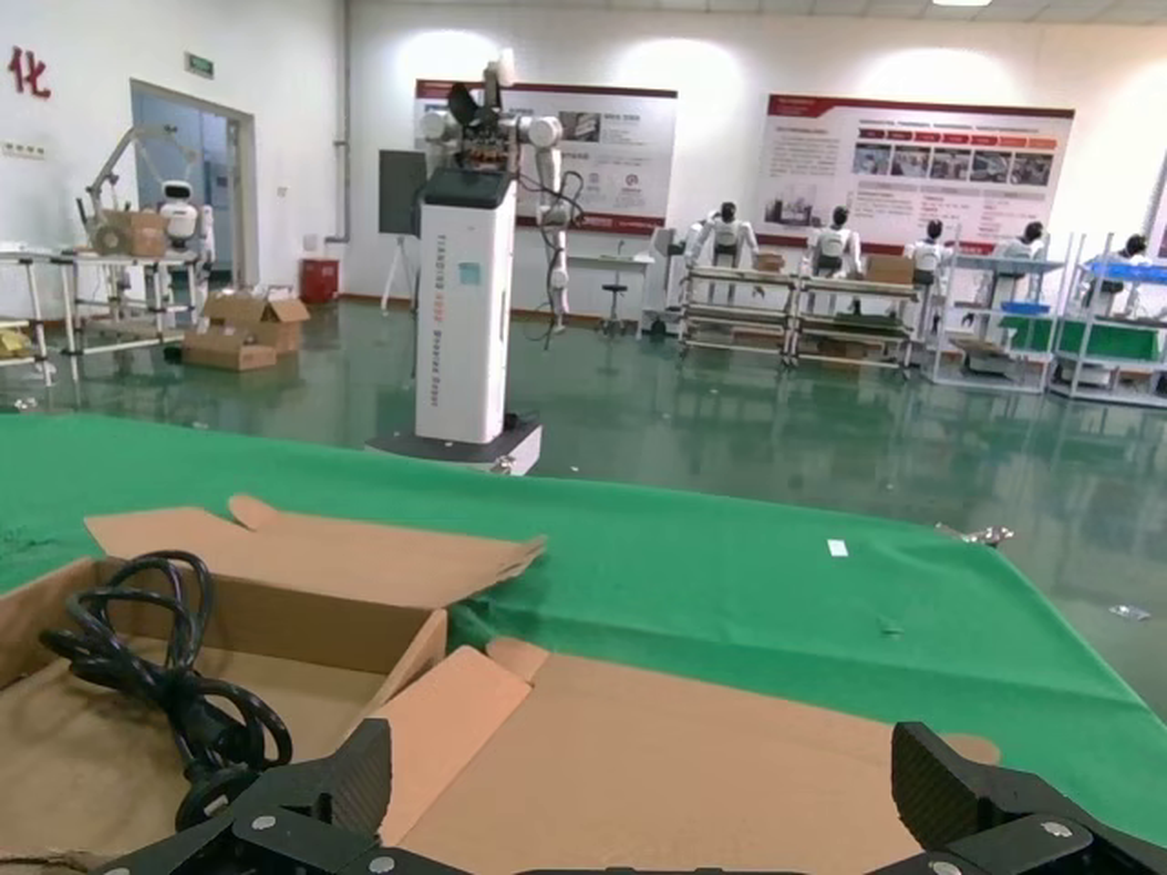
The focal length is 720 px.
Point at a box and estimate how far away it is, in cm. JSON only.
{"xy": [885, 268], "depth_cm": 610.1}
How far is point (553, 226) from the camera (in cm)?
272.5
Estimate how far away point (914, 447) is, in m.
4.003
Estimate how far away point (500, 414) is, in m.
2.736
